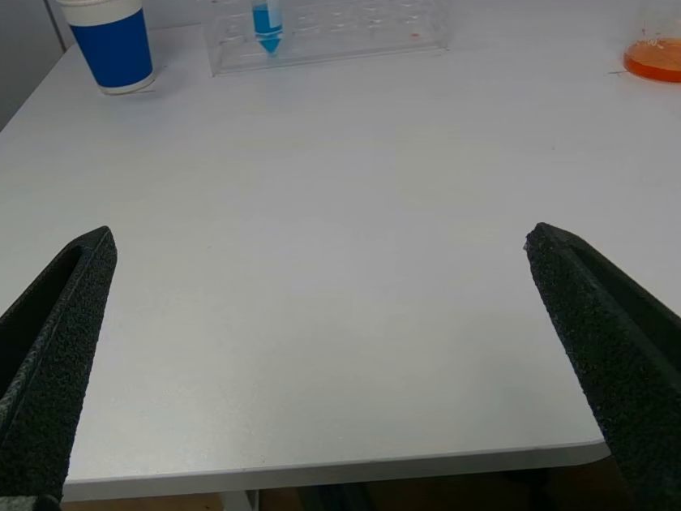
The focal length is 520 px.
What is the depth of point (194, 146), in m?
0.43
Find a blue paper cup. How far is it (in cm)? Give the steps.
Pixel: (102, 15)
Edge pixels: (78, 42), (145, 29)
Apparent size = sqrt((145 - 78)^2 + (42 - 29)^2) = 68 px
Physical size: about 6.4 cm
Distance = focal length * physical size / apparent size = 520 * 6.4 / 68 = 48.9 cm
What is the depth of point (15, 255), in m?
0.35
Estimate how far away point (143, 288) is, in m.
0.31
